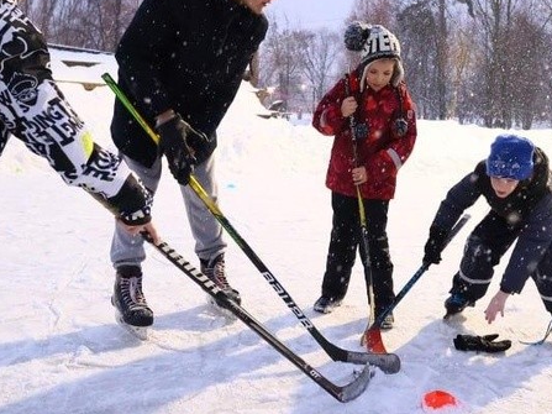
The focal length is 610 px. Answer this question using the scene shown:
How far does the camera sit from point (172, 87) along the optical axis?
11.9 feet

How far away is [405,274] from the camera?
5.13m

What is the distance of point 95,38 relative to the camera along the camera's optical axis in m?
49.7

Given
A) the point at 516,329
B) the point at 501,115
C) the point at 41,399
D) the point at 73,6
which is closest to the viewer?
the point at 41,399

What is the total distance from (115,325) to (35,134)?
7.60 ft

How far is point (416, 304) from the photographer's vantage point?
4.33m

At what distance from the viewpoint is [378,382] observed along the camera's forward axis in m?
3.15

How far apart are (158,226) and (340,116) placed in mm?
3409

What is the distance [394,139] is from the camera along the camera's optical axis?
386cm

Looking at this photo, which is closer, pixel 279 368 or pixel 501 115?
pixel 279 368

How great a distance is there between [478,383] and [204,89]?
2235 millimetres

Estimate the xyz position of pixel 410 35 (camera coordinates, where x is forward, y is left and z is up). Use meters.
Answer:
(35.31, -7.98, 10.14)

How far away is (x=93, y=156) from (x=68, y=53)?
73.7 feet

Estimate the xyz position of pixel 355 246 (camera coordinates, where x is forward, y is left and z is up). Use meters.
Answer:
(4.06, -0.53, -0.26)

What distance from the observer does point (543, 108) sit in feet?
136

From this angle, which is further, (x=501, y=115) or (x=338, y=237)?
(x=501, y=115)

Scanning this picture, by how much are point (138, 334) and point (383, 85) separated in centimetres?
211

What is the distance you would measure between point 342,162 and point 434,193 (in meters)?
5.86

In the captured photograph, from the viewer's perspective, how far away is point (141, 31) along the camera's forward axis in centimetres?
345

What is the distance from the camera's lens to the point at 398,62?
3699 mm

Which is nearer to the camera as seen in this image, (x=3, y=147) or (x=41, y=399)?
(x=3, y=147)

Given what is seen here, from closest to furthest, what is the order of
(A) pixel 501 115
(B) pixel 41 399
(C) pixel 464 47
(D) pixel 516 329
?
(B) pixel 41 399 → (D) pixel 516 329 → (A) pixel 501 115 → (C) pixel 464 47

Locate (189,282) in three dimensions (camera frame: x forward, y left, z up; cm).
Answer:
(484, 64, -57)
